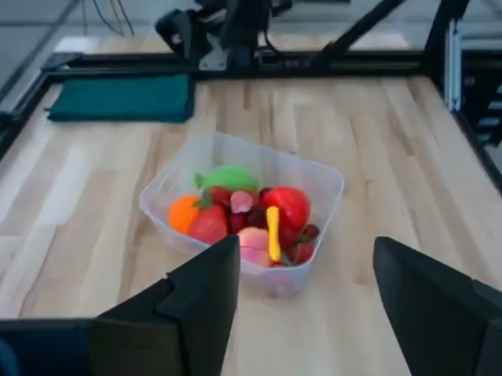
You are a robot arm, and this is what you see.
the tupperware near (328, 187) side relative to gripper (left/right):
right
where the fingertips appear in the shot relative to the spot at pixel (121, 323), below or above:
above
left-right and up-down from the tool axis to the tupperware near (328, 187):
right 6.2 centimeters, down 10.3 centimeters
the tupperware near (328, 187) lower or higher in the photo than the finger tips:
higher
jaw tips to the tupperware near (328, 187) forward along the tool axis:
35.5 centimeters
